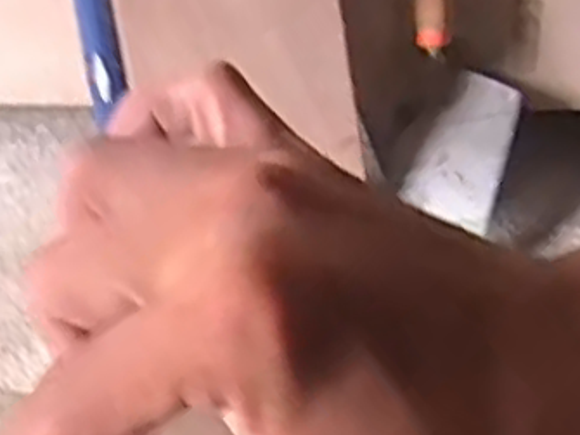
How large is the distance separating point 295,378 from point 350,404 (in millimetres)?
11

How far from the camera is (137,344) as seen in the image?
17.9cm

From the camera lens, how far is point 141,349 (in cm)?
17.9

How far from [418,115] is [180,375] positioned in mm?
685

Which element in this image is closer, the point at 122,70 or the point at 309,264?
the point at 309,264

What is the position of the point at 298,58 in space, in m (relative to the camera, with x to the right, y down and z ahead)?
(0.006, -0.111, 0.729)

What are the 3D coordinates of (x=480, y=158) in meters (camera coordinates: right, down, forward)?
(0.146, -0.045, 0.796)

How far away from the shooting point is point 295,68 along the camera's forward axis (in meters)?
0.732

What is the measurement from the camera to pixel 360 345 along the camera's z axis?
174mm

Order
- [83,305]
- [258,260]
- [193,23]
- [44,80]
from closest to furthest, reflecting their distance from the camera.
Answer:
[258,260] < [83,305] < [193,23] < [44,80]

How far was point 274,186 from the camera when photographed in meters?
0.190

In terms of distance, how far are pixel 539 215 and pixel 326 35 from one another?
0.858 ft

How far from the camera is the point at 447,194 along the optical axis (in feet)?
2.633

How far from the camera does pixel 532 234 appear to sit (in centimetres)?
86.0

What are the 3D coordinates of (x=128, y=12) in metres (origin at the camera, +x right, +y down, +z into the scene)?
(-0.109, -0.139, 0.709)

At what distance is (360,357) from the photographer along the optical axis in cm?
17.4

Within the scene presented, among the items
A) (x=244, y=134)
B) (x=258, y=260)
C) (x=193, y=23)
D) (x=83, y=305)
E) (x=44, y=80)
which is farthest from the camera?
(x=44, y=80)

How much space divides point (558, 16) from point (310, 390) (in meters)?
0.673

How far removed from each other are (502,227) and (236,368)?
71.3cm

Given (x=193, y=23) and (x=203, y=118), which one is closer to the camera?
(x=203, y=118)

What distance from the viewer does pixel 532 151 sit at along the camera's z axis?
0.841 metres

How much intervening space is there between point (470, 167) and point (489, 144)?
22 millimetres

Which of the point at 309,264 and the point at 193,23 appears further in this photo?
the point at 193,23
